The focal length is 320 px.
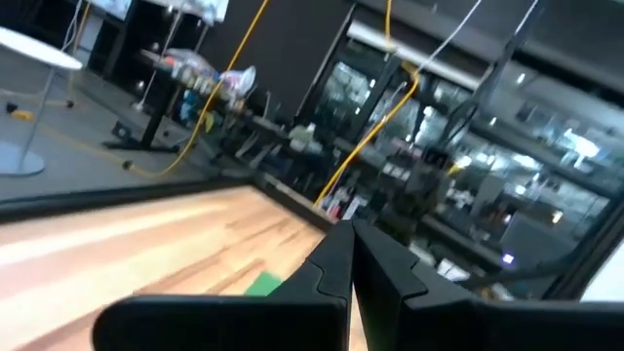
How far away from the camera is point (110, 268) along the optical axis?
1.139 feet

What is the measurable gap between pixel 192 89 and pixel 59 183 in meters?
1.00

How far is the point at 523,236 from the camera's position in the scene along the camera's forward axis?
1.68m

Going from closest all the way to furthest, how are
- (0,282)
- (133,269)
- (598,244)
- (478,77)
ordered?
(0,282), (133,269), (598,244), (478,77)

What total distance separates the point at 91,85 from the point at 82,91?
415 millimetres

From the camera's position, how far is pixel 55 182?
5.738 ft

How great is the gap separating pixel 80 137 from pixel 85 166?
0.47 metres

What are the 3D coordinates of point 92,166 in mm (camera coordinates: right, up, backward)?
(-1509, 84, -2115)

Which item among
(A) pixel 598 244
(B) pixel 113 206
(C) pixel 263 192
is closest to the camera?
(B) pixel 113 206

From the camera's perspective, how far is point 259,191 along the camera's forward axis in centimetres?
83.6

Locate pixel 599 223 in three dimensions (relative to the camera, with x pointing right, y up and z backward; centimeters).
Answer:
(56.4, -9.0, -62.0)

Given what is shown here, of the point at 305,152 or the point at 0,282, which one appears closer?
the point at 0,282

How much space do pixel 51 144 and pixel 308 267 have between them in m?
2.71

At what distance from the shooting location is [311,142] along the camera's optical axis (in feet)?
7.35

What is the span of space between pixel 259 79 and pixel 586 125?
11.569 feet

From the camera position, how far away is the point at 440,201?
605 mm

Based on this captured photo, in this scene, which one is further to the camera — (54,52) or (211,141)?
(211,141)

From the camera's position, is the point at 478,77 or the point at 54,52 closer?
the point at 54,52

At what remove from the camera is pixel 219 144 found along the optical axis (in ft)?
11.83

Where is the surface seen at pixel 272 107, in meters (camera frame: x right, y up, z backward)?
(-0.383, 0.639, -2.847)

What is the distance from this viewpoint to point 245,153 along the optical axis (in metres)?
3.07

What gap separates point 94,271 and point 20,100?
9.942ft

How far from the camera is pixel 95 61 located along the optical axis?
3.99m
